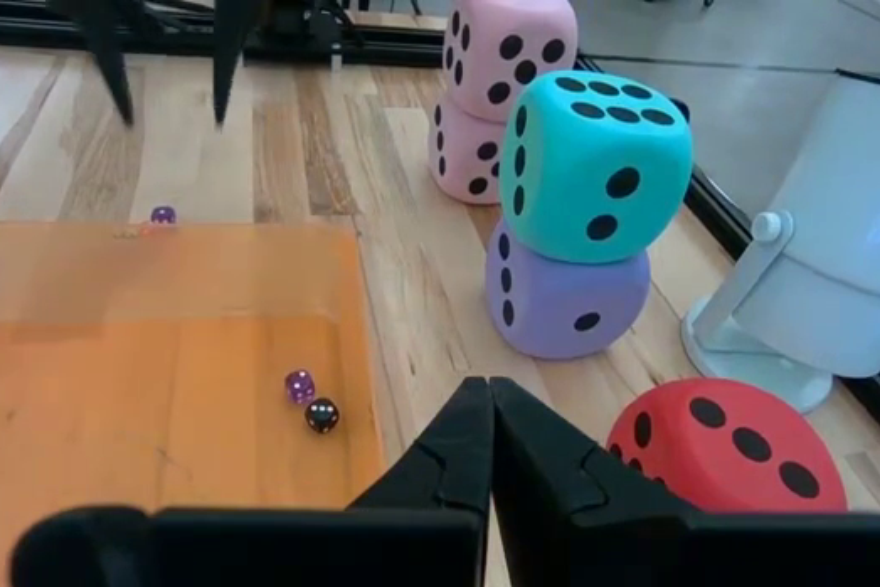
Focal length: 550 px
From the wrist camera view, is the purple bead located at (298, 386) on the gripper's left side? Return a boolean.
true
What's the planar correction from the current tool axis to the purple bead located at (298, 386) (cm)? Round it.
9 cm to the left, 10 cm down
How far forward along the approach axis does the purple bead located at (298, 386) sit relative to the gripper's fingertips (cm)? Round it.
18 cm
